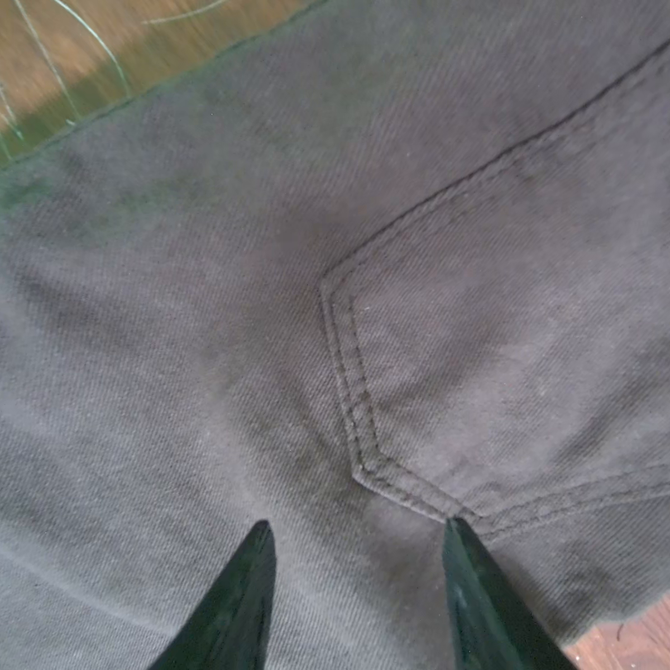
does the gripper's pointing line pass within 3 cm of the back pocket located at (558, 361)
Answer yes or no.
No

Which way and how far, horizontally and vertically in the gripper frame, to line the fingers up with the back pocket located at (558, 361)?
6.1 cm right, then 2.4 cm up

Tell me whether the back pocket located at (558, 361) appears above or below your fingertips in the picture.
Above

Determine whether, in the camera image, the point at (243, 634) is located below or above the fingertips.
Below

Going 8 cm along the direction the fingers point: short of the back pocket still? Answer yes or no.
No

